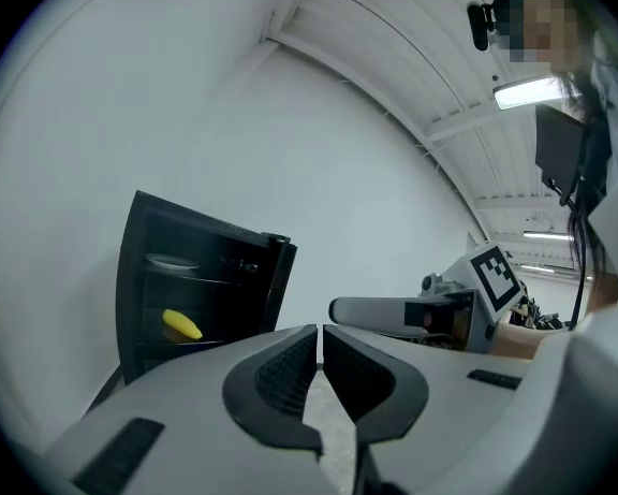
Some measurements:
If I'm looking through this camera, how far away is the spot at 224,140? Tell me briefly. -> 0.89m from the camera.
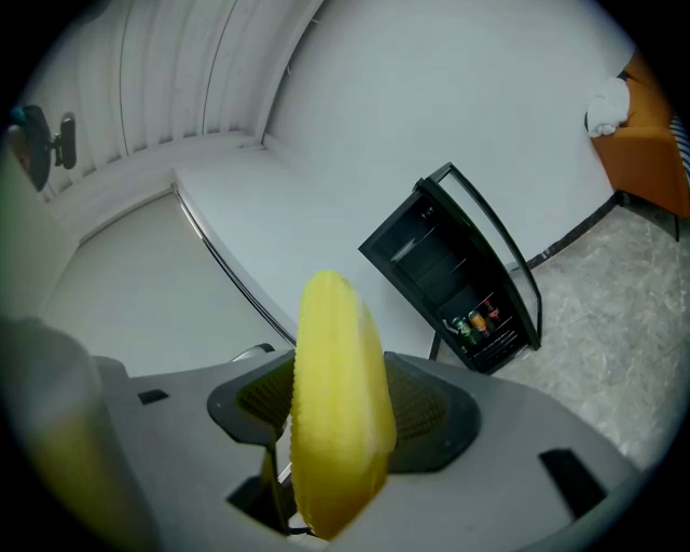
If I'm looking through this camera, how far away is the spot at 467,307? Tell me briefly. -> 0.86m from the camera.
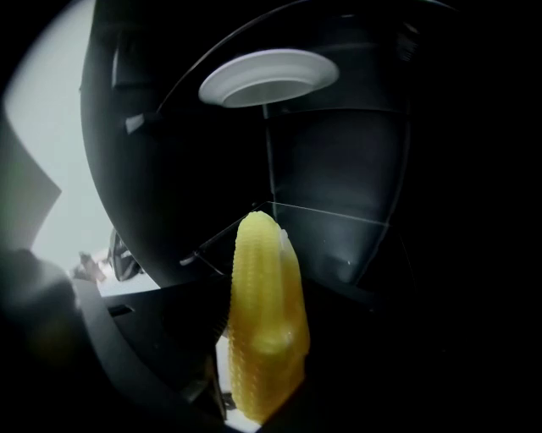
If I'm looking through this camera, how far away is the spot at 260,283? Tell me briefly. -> 0.08m from the camera.
